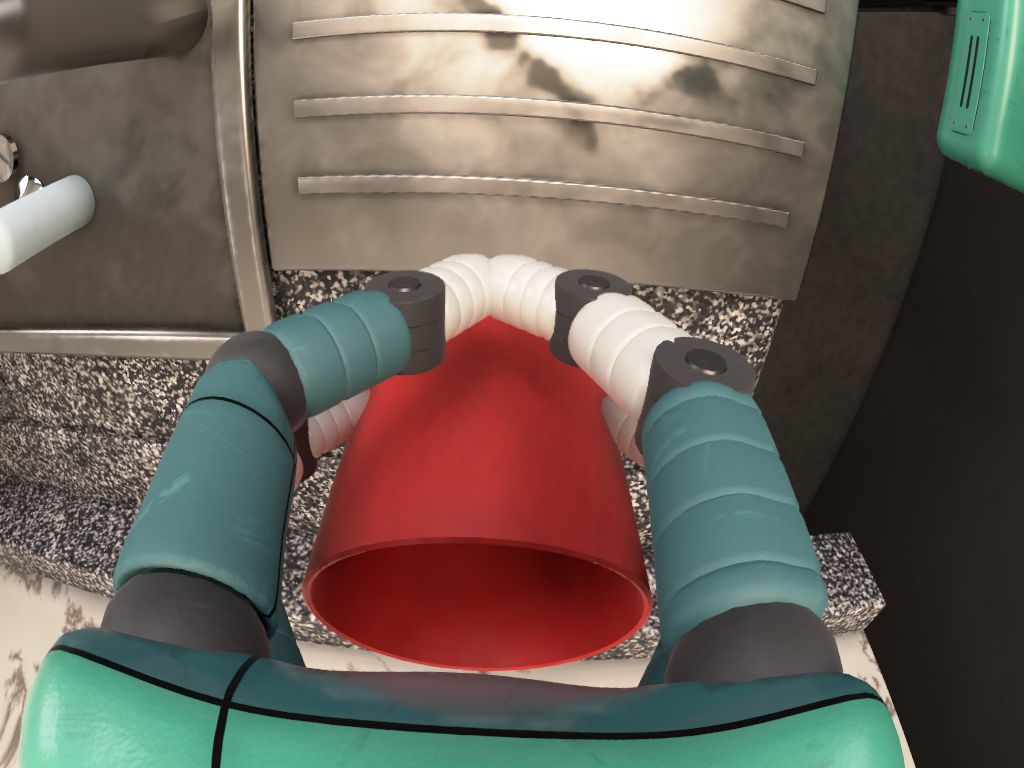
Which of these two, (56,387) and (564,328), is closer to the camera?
(564,328)

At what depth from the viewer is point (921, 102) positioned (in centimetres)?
108.1

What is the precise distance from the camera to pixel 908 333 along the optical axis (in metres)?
1.42

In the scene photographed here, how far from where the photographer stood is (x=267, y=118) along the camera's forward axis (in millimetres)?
380

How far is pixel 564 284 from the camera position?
106 millimetres

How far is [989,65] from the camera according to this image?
0.24 m

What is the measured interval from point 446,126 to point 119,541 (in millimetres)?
715

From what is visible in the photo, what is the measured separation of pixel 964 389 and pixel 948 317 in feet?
0.76

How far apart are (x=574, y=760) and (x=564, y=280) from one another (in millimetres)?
92

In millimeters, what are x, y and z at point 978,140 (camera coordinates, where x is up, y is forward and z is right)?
(196, 276, 375)

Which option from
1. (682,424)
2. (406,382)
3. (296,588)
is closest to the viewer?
(682,424)

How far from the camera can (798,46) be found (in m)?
0.34

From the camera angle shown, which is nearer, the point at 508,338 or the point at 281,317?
the point at 508,338

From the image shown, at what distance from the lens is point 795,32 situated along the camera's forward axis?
334mm

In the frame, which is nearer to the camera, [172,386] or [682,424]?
[682,424]

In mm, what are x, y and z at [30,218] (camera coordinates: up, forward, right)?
(150, 324, -437)

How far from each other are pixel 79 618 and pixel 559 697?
2.911 ft

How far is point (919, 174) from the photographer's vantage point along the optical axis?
1.21 m

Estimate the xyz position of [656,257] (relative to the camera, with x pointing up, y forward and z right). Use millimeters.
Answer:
(114, 456, 130)

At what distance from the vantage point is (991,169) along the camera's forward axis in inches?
11.01

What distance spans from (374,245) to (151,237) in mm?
246

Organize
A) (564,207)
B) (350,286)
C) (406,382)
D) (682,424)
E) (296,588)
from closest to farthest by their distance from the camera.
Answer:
(682,424) < (406,382) < (564,207) < (350,286) < (296,588)

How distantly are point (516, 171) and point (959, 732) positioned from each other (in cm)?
180.5
